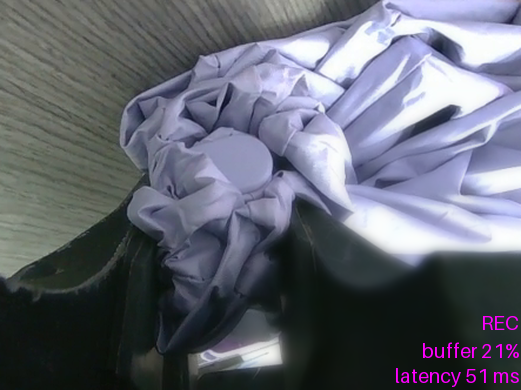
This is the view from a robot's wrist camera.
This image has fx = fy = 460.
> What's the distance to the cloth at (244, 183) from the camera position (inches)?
~4.1 inches
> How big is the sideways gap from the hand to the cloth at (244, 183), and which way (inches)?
0.2 inches right
